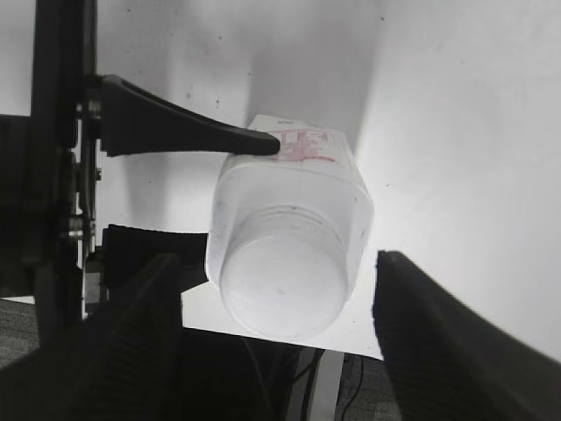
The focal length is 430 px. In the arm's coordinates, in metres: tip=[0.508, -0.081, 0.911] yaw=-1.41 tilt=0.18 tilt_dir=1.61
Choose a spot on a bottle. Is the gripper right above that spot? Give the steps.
Bottle: pixel (293, 210)
Where the gripper would land: (283, 266)
Gap right in the image ≈ 0.001 m
Gap up in the image ≈ 0.010 m
Image right, in the arm's axes = (cos(yaw), sin(yaw)) = (cos(-1.41), sin(-1.41)) = (0.160, -0.987)
Image up, in the arm's axes = (-sin(yaw), cos(yaw)) = (0.987, 0.160)
Move = gap right × image right + gap up × image up = 0.001 × (0.160, -0.987) + 0.010 × (0.987, 0.160) = (0.010, 0.001) m
Goal = tip + move = (0.508, -0.081) + (0.010, 0.001) = (0.518, -0.080) m
Length of the move = √(0.010² + 0.001²) = 0.010 m
Lined up (within 0.02 m)? 0.010 < 0.02, so yes
